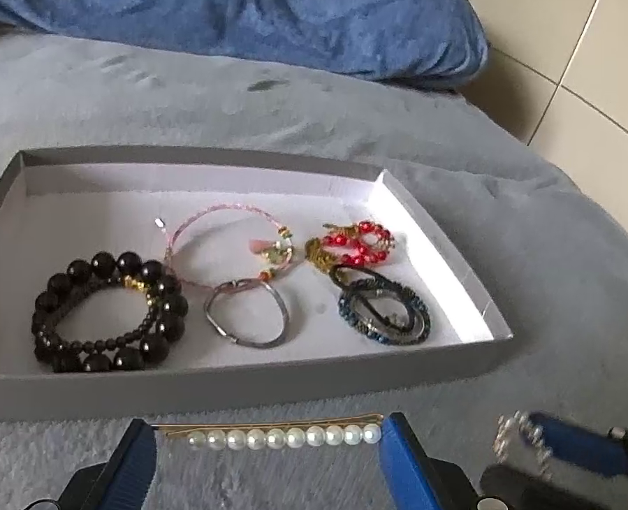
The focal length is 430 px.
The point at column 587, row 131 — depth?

Around 121.9 centimeters

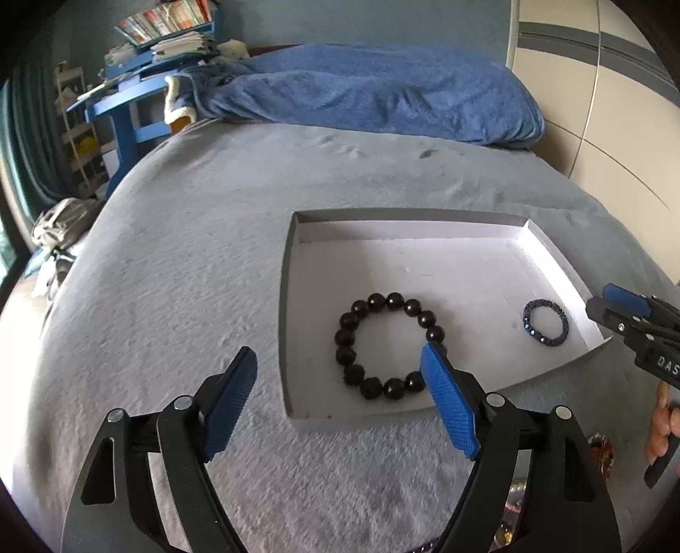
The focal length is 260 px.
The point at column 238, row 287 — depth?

Around 21.7 centimeters

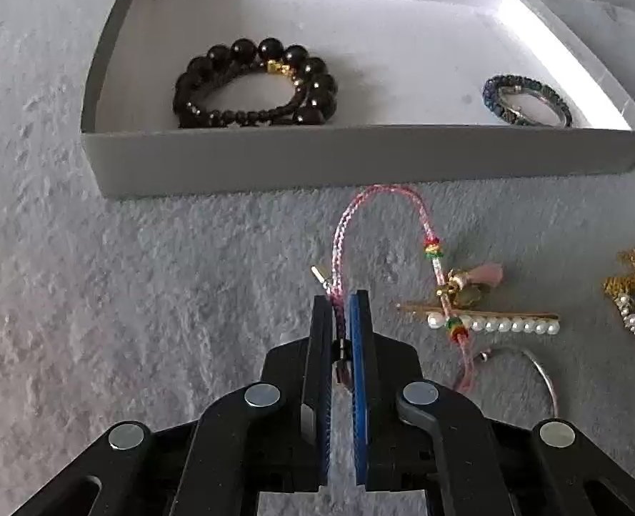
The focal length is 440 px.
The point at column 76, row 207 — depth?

Around 15.9 centimeters

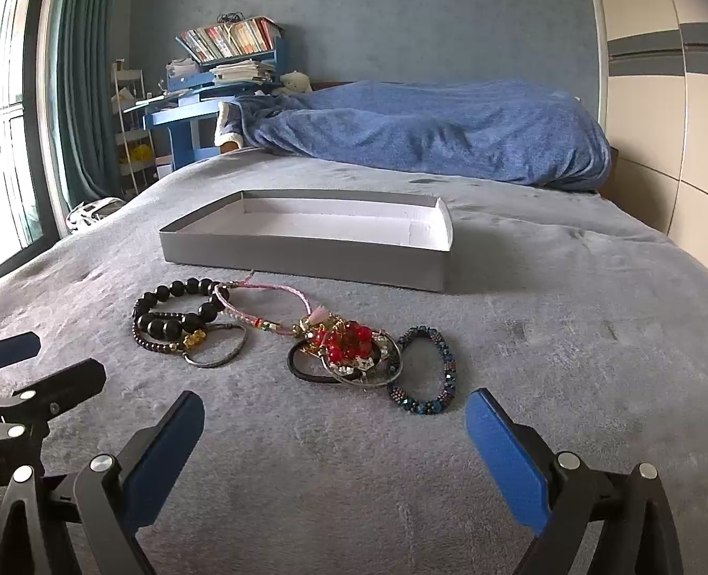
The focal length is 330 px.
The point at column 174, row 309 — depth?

Around 23.8 centimeters

